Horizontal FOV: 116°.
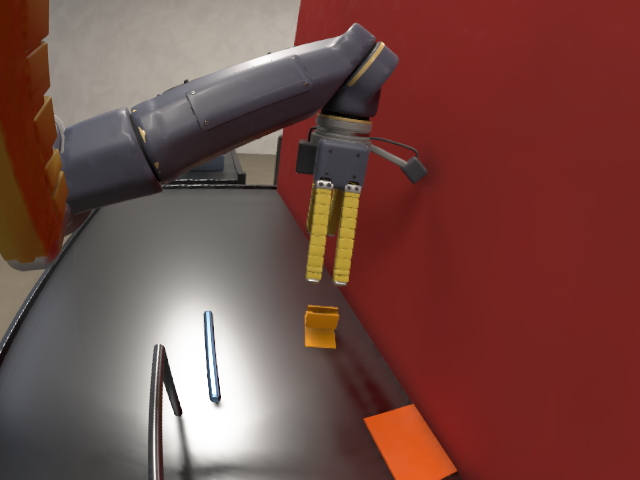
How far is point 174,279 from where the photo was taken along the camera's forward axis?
578mm

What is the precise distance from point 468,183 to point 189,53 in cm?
599.5

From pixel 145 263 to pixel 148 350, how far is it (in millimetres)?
263

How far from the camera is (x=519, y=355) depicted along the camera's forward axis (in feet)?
0.78

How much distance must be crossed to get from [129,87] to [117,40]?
3.181ft

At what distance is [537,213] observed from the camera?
0.23m

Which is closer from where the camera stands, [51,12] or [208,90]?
[208,90]

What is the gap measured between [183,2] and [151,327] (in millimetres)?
6125

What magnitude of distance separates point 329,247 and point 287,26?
19.341 ft

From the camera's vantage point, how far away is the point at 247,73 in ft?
0.79

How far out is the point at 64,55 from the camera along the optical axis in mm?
3730

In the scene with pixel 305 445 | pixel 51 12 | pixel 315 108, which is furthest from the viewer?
pixel 51 12

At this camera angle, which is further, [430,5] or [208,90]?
[430,5]

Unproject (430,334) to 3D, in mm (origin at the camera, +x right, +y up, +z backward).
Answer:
(138, -118, -365)

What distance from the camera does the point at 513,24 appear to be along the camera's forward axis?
0.21 m

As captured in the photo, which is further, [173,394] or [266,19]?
[266,19]

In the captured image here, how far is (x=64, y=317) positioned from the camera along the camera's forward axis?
1.345 ft

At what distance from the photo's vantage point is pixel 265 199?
1072 millimetres

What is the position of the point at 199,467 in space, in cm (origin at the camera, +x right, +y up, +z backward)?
(-13.2, -25.0, -26.6)

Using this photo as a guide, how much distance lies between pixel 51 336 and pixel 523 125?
0.69 metres

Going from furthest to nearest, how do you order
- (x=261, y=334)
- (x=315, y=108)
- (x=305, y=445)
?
(x=261, y=334), (x=305, y=445), (x=315, y=108)

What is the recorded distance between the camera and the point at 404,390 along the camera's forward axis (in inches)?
16.21

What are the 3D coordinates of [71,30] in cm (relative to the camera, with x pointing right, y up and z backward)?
(-454.9, 383.5, -356.1)
